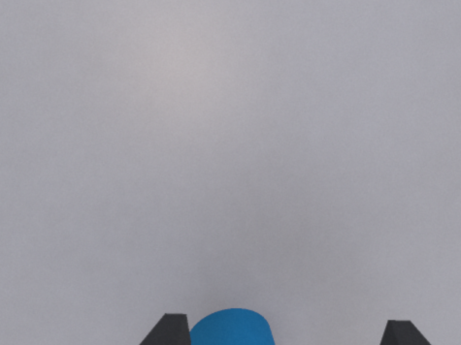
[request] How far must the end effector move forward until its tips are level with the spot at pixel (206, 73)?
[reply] around 11.2 centimetres
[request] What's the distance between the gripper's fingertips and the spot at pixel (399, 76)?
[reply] around 14.7 centimetres
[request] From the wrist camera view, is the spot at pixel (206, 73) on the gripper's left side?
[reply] yes
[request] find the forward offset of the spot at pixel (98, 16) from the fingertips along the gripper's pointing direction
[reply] around 10.6 centimetres
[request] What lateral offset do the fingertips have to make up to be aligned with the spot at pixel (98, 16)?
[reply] 7.4 centimetres left
